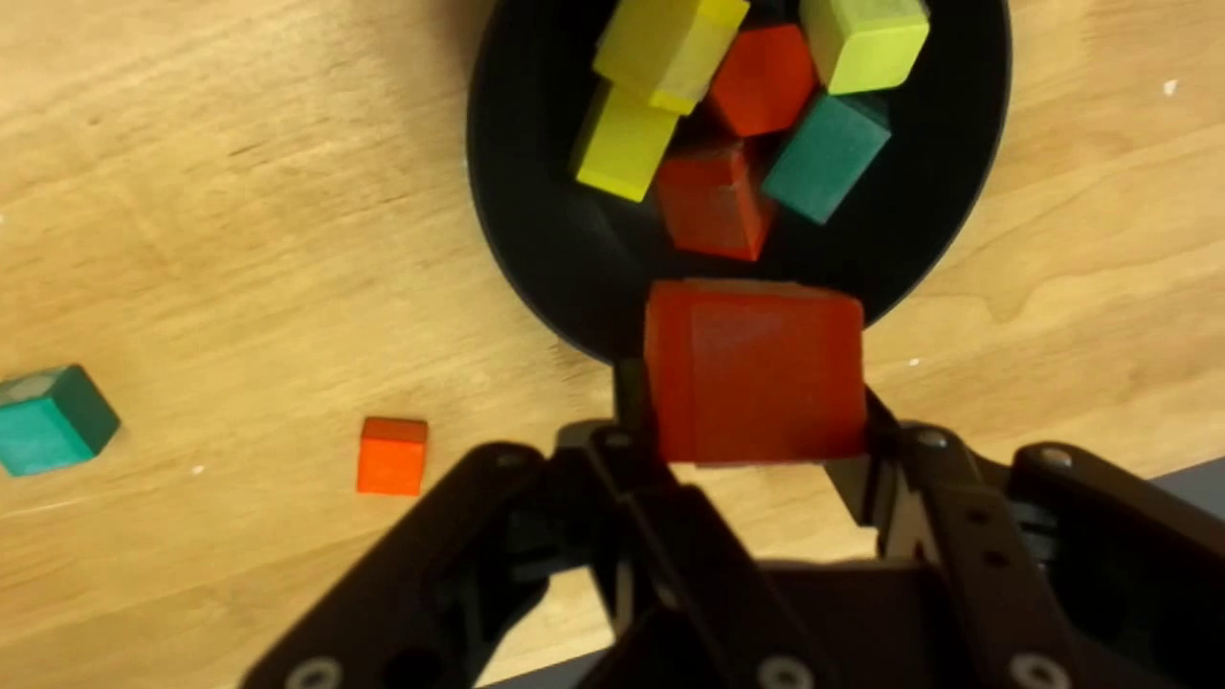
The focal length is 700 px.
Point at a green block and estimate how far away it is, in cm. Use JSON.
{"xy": [827, 157], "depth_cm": 24.5}
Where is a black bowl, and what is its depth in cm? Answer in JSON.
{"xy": [536, 240], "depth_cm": 24.9}
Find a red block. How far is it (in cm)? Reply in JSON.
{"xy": [767, 372], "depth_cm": 14.0}
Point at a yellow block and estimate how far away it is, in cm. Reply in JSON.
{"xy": [623, 144], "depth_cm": 25.2}
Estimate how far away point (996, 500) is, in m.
0.101
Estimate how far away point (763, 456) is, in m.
0.141
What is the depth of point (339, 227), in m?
0.277
